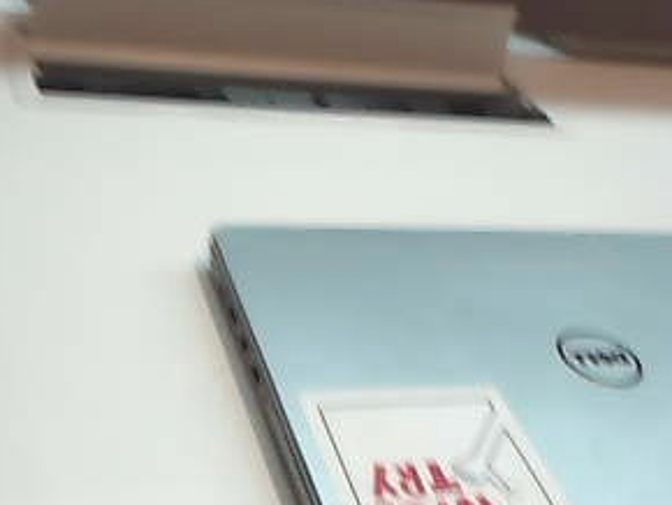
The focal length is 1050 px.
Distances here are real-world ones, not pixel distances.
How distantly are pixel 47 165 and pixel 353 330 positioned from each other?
0.21 metres

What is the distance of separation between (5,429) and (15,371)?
0.04 meters

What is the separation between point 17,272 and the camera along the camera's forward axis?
483mm

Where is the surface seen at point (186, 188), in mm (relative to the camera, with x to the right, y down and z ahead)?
(-83, -35, 585)

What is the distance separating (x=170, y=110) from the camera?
0.67 meters

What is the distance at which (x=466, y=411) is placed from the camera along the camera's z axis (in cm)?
43.3

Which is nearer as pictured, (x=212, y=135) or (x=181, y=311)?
(x=181, y=311)

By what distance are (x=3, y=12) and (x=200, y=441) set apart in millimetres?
453

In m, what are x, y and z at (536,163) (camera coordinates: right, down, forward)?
(0.135, -0.060, 0.716)

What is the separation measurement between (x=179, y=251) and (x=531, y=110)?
370mm

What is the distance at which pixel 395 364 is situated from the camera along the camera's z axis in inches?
17.68

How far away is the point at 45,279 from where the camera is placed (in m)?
0.48

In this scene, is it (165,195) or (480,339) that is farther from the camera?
(165,195)

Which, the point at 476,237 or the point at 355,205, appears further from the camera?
the point at 355,205

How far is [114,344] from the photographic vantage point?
45.2 cm

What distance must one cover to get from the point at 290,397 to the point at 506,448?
0.09 metres

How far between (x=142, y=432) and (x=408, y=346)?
12.5cm

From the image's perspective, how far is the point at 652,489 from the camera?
0.42 m

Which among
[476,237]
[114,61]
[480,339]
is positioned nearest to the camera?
[480,339]

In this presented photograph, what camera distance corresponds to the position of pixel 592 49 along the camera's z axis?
935 millimetres

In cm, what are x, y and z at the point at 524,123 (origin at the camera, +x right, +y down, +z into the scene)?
(13.7, -9.3, 77.5)

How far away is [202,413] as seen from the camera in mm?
427

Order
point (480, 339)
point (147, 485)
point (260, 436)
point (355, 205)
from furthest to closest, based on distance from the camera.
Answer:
point (355, 205) > point (480, 339) > point (260, 436) > point (147, 485)
